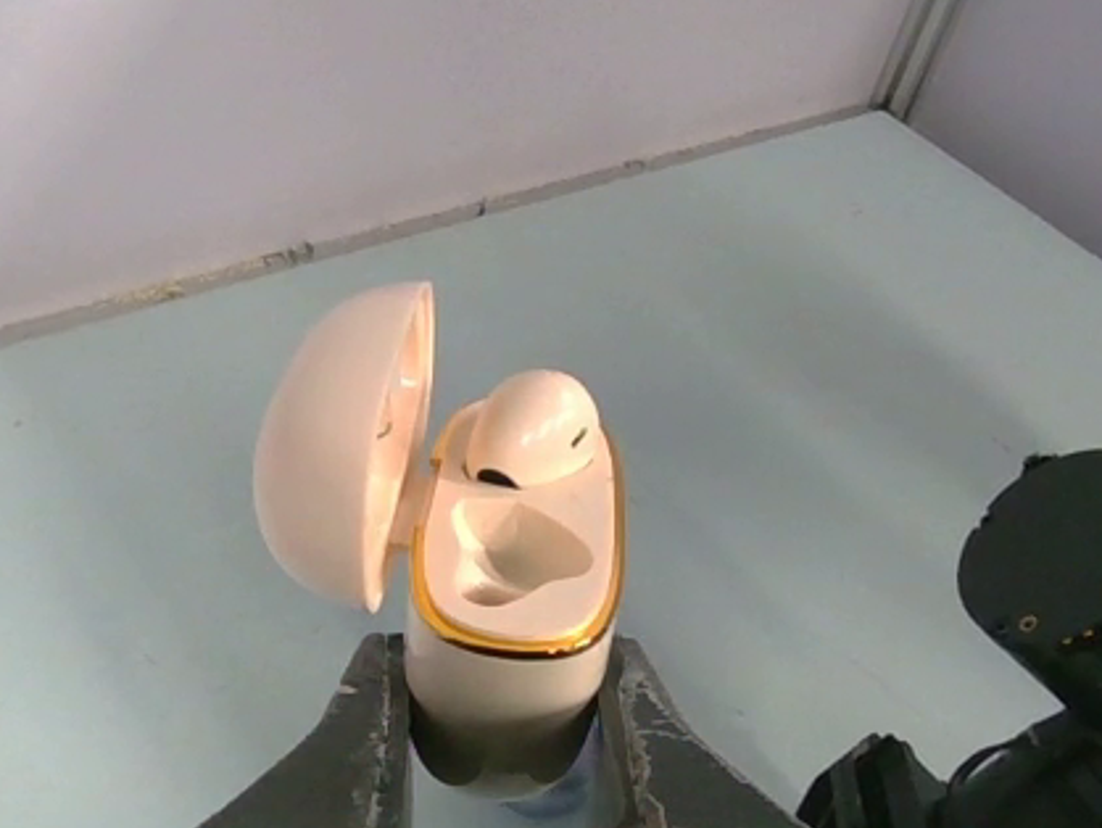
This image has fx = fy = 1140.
Input: Would a person carrying the earbud over to the domed hinged lid have to move it toward the right or the left side of the photo?
Output: left
Input: Is the domed hinged lid narrow enough for gripper fingers that max out at 3 cm? Answer yes or no.
Output: yes
Input: how far and which way, in camera directions (left/right, up/down, forward/back), is the earbud at (536, 425) from the cream case at (496, 507)?
Output: 0.4 cm right; 0.9 cm up; 0.3 cm forward
